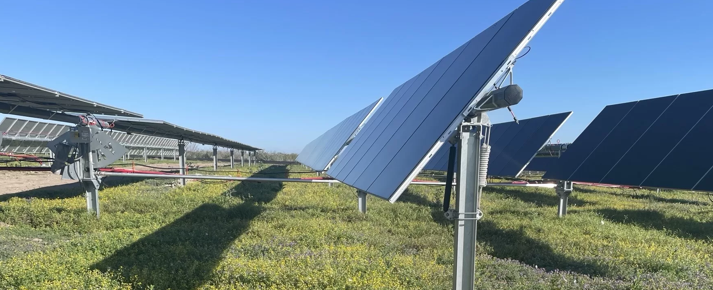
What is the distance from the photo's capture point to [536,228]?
10103 mm

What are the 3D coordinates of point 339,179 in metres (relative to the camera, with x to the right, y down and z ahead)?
(-0.37, 0.77, 7.95)

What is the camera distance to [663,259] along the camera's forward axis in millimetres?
7157

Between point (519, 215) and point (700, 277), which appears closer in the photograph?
point (700, 277)

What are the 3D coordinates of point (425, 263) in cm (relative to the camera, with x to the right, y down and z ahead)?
(136, 229, 690)

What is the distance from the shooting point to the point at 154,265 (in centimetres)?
700

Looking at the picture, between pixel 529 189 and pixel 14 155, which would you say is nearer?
pixel 14 155

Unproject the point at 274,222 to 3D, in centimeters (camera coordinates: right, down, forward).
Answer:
(-233, 224, 1044)

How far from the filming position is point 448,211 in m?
4.88

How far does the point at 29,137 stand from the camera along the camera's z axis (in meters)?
30.8

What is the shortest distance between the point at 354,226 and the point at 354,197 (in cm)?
517

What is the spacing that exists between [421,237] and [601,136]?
26.9 ft

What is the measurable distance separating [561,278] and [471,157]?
349 cm

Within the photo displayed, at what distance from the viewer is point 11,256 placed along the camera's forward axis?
7475 mm

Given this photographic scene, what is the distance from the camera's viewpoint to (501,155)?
1809 cm

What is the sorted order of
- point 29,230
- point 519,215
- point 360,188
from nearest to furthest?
point 360,188 → point 29,230 → point 519,215

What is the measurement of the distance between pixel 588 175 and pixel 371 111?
880cm

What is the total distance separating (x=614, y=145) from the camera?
1136cm

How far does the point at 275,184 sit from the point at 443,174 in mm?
15610

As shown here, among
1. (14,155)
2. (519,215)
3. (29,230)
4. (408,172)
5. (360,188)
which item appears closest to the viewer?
(408,172)

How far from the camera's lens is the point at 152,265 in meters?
7.00

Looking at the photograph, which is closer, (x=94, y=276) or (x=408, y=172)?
(x=408, y=172)

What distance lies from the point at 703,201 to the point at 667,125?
10.5 m
